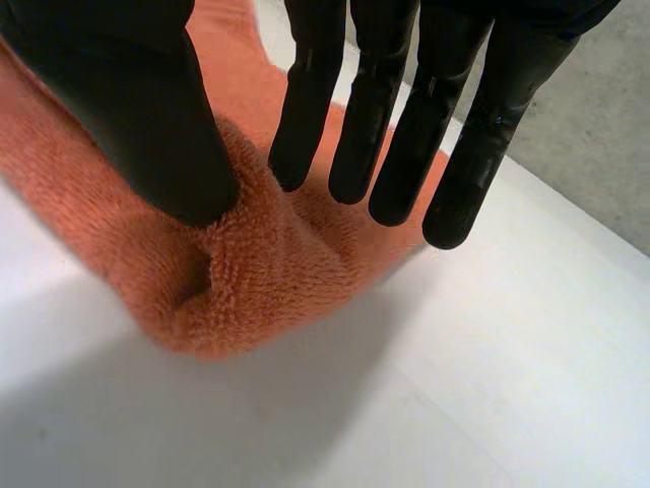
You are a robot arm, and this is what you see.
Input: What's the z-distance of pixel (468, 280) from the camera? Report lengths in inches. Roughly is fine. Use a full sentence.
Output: From the look of it, pixel (468, 280) is 9 inches from the camera.
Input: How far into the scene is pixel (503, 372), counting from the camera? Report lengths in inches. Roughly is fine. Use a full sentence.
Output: Pixel (503, 372) appears at a camera distance of 7 inches.
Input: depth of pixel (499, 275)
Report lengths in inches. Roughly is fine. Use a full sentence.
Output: The camera's distance to pixel (499, 275) comes out to 10 inches.
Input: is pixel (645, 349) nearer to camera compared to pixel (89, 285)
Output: no
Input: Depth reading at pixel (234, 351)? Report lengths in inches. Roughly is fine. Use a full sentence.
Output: Pixel (234, 351) lies at roughly 5 inches from the camera.
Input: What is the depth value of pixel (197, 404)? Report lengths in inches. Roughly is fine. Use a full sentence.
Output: Relative to the camera, pixel (197, 404) sits at a depth of 4 inches.
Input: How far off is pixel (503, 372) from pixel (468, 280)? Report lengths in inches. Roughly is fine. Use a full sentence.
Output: As the crow flies, pixel (468, 280) to pixel (503, 372) is 2 inches.
